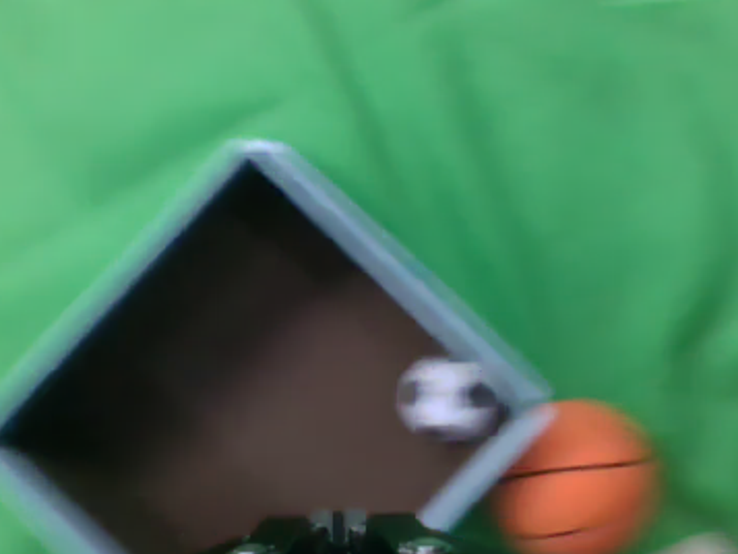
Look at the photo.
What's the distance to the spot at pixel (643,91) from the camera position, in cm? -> 38.6 centimetres
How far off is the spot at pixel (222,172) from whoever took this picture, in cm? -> 38.1 centimetres
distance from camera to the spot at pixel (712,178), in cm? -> 38.4 centimetres
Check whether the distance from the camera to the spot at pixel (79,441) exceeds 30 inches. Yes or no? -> No
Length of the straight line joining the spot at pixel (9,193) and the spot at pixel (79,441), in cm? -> 11.3 centimetres
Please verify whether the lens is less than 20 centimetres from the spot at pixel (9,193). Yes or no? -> No
